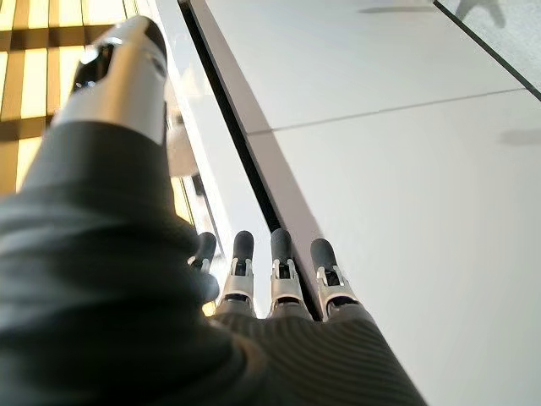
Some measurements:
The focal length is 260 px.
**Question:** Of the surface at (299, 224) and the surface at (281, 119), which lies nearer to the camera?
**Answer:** The surface at (299, 224).

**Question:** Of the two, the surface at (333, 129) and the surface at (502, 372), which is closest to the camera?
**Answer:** The surface at (502, 372).

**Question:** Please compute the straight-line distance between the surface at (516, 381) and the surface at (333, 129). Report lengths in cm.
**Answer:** 35.8 centimeters.

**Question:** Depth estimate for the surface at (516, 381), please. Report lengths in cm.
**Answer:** 26.3 centimeters.

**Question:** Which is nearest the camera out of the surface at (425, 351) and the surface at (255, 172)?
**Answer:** The surface at (425, 351).

